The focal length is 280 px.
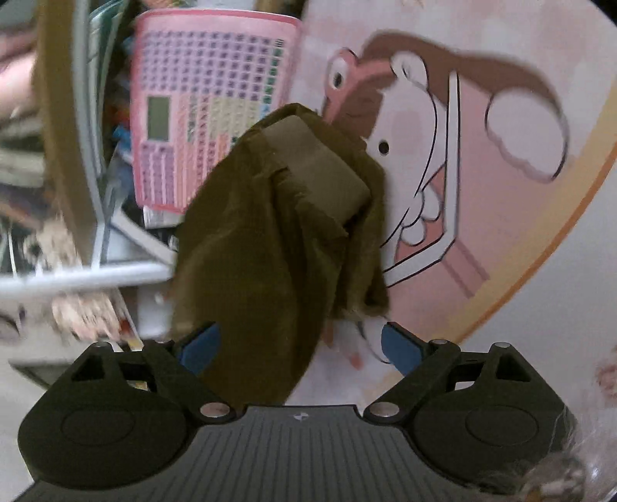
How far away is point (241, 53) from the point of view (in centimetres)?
26.5

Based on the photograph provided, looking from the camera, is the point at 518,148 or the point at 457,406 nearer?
the point at 457,406

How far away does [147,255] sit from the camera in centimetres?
52.1

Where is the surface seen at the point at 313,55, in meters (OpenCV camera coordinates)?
(0.015, -0.199, 0.235)

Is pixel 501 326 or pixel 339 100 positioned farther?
pixel 339 100

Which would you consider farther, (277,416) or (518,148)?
(518,148)

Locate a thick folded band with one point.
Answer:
(316, 169)

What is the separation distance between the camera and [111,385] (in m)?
0.056

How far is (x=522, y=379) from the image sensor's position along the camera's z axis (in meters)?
0.061

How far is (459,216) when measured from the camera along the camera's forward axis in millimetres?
125

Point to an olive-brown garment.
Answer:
[254,247]

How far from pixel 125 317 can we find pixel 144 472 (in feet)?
2.663

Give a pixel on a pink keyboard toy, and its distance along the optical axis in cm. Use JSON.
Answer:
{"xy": [208, 96], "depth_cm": 30.2}

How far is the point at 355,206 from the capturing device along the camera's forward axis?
0.180 metres

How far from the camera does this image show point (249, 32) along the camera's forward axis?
24.6cm

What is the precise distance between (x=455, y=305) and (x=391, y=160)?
9.5 cm

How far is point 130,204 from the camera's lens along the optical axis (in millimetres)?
448

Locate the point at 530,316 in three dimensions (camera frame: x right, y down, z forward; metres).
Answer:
(0.099, 0.025, 0.091)

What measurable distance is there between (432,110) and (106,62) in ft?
1.202

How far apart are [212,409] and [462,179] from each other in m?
0.138
